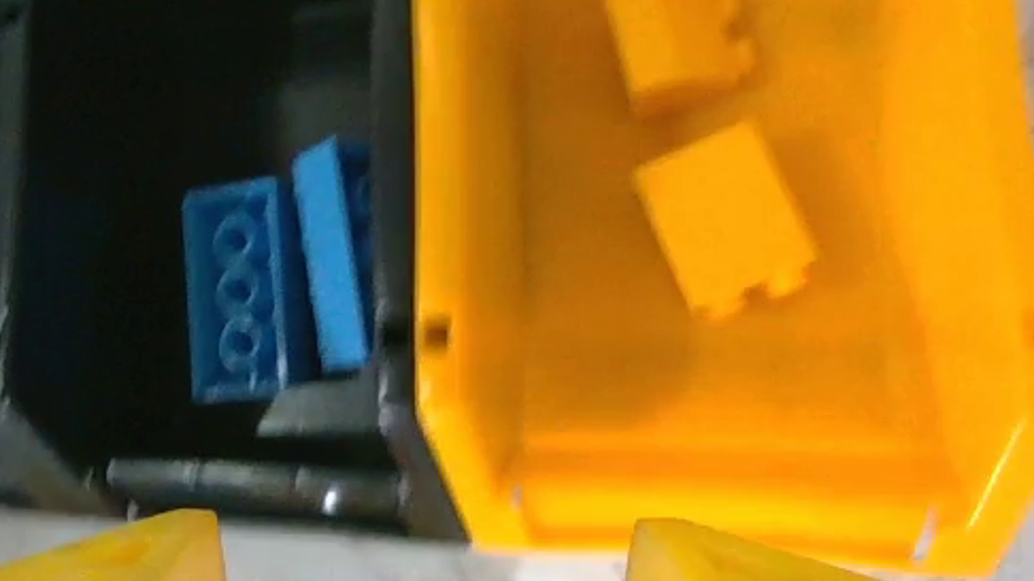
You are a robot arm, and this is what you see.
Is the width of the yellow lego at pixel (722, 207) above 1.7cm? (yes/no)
yes
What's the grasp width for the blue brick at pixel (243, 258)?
around 3.7cm
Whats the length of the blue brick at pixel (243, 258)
around 6.7cm
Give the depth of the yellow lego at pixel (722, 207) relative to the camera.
around 21.1cm
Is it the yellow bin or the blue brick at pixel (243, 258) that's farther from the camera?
the blue brick
